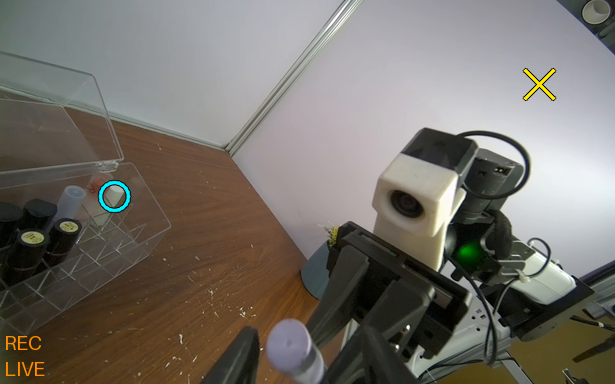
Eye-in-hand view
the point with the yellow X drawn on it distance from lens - 549 mm
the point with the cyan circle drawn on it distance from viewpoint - 275 mm
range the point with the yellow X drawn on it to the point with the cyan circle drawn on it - 924 mm
